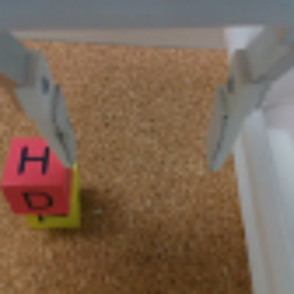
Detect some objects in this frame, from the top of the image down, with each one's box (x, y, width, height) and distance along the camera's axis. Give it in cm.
red letter block: [4, 136, 70, 78]; 20.9 cm
yellow letter block: [28, 164, 52, 64]; 25.6 cm

